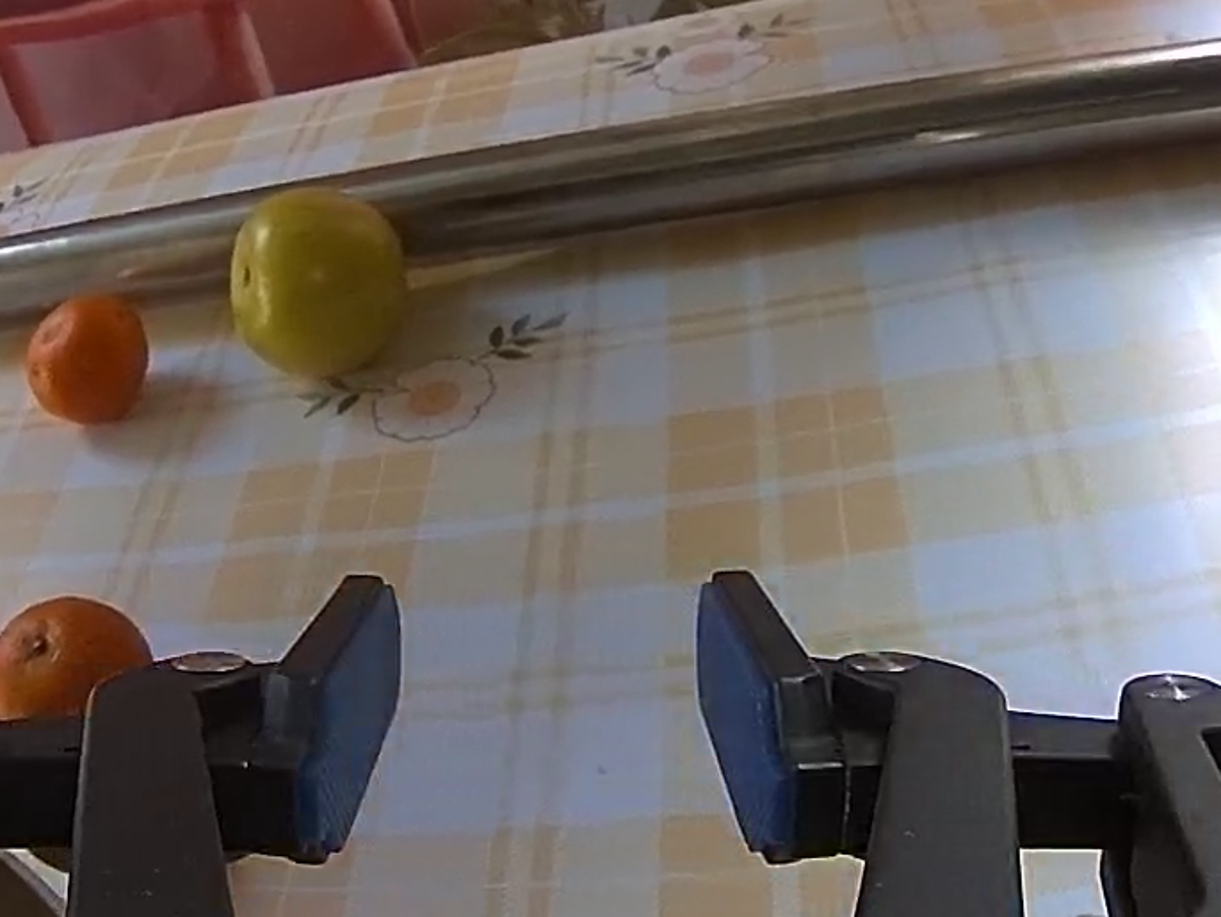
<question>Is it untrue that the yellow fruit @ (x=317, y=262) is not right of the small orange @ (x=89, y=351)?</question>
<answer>yes</answer>
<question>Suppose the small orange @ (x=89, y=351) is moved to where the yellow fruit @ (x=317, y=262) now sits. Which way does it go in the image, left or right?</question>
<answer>right</answer>
